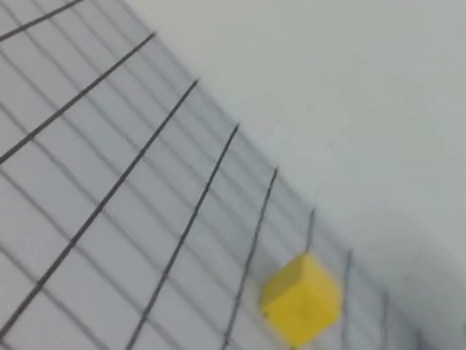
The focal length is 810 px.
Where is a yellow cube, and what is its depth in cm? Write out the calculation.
Pixel: (299, 301)
Edges: (272, 325), (330, 276)
Apparent span = √((330 - 272)² + (325 - 276)²) = 76 px
Actual span ≈ 4.8 cm
Distance = focal length × actual span / apparent span = 810 × 4.8 / 76 = 51.2 cm
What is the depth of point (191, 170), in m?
0.54
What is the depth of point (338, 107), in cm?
66.5
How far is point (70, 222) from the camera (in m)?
0.39
